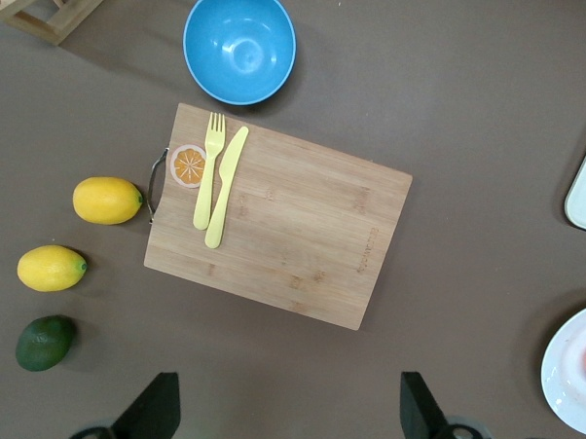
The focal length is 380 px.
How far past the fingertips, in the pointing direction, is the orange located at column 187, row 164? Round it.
36 cm
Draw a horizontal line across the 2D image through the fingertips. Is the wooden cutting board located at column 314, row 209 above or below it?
Above
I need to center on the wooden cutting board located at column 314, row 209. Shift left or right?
Right
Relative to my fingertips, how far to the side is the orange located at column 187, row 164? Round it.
16 cm to the left
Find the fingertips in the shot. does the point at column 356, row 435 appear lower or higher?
Lower
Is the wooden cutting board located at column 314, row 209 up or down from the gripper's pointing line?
Up
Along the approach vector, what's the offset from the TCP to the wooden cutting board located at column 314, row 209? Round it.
37 cm
